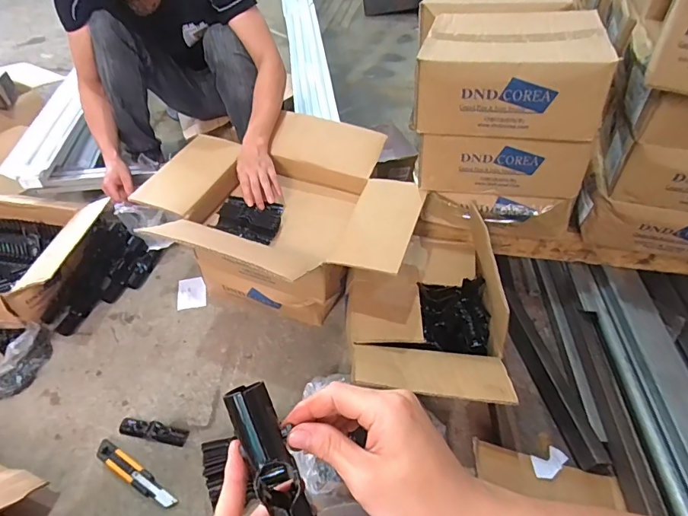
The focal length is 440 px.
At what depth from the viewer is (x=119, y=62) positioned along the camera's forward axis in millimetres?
1093

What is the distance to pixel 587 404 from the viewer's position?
2.776 feet

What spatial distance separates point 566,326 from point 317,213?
23.72 inches

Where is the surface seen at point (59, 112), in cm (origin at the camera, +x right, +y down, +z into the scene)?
(-80.6, -41.3, 123.5)

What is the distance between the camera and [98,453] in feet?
2.611

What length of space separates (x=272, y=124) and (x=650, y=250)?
88.4 cm

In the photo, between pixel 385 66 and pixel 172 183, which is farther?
pixel 385 66

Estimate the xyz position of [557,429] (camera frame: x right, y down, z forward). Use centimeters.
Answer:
(40.6, 32.7, 82.9)

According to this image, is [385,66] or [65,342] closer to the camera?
[65,342]

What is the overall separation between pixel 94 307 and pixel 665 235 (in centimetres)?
125.3

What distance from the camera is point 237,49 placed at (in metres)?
1.033

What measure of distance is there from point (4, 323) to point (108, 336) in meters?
0.223

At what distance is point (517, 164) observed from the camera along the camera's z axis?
822 millimetres

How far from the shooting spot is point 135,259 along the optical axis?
1111 mm

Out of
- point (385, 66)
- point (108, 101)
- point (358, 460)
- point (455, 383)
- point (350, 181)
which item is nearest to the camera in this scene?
point (358, 460)

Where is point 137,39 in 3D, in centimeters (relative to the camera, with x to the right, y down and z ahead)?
(-51.8, -54.7, 109.3)

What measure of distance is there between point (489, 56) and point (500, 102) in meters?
0.084

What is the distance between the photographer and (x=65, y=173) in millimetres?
1185

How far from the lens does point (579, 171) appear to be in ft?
2.667

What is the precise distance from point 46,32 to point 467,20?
2281 mm

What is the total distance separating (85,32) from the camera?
3.539ft

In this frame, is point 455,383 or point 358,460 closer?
point 358,460

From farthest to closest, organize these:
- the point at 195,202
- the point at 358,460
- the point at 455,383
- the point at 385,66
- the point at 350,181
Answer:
the point at 385,66 → the point at 350,181 → the point at 195,202 → the point at 455,383 → the point at 358,460
